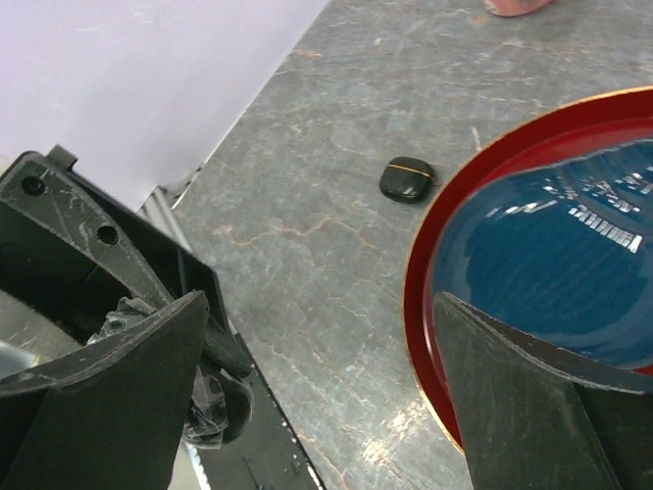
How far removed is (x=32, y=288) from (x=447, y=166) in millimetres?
339

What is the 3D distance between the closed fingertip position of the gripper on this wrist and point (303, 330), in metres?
0.278

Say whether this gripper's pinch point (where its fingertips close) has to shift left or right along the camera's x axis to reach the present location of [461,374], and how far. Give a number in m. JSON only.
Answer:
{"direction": "right", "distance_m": 0.043}

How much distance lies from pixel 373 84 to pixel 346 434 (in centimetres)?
38.6

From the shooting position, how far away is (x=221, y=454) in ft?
1.373

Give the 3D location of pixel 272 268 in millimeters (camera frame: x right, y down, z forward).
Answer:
(-61, 27, 473)

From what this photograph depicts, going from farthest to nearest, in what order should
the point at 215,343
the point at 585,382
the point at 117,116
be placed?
the point at 117,116 → the point at 215,343 → the point at 585,382

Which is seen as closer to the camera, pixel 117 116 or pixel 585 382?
pixel 585 382

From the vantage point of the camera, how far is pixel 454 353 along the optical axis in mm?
124

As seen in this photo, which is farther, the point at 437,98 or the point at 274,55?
the point at 274,55

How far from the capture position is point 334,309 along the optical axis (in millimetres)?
405

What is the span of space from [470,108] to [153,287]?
0.348 m

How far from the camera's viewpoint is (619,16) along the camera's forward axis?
0.338m

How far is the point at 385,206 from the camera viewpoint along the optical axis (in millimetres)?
411

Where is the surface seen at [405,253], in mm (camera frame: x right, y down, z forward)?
(77, 7, 380)

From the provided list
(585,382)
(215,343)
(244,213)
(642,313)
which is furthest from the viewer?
(244,213)

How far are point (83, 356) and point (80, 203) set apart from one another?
0.097 meters

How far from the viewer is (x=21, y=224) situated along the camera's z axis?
0.540 feet

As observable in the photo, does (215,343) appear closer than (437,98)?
Yes

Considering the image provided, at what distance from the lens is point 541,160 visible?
33.3cm

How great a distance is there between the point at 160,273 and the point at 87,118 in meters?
0.513

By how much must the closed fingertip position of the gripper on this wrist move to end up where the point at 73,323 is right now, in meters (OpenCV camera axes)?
(-0.105, 0.012, 0.020)

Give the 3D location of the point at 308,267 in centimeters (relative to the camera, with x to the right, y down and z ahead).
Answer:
(-1.8, 2.4, 44.2)

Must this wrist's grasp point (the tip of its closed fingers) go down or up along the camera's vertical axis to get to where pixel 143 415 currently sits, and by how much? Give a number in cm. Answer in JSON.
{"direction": "down", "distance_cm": 2.1}

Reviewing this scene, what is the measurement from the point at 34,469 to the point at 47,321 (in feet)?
0.383

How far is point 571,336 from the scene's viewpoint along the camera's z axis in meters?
0.257

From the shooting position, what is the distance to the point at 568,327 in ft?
0.855
